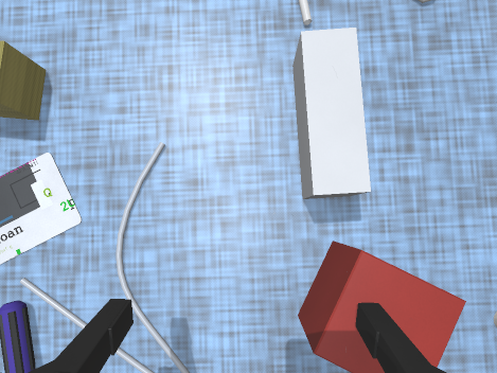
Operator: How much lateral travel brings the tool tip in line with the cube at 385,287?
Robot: Right 2.6 inches.
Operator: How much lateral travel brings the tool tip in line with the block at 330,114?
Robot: Right 1.8 inches.
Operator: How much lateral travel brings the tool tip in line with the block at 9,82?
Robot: Left 5.5 inches.
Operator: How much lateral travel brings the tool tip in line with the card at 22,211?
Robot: Left 5.9 inches.
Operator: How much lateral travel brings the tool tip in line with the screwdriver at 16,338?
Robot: Left 5.5 inches.
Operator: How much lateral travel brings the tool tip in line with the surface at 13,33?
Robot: Left 6.5 inches.
